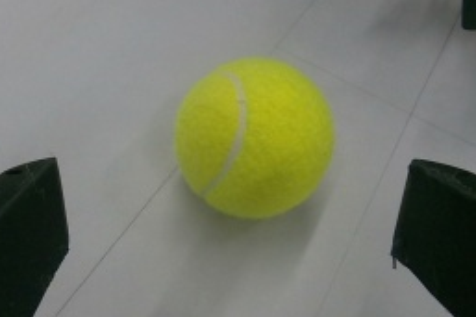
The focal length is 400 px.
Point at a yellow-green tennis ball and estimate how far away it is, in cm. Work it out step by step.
Pixel: (252, 125)
Opposite edges: (255, 58), (255, 217)
Apparent size = 217 - 58 = 159 px
Physical size ~ 6.2 cm
Distance from the camera = focal length * physical size / apparent size = 400 * 6.2 / 159 = 15.6 cm
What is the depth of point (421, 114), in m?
0.241
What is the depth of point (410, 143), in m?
0.229
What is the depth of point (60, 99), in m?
0.215
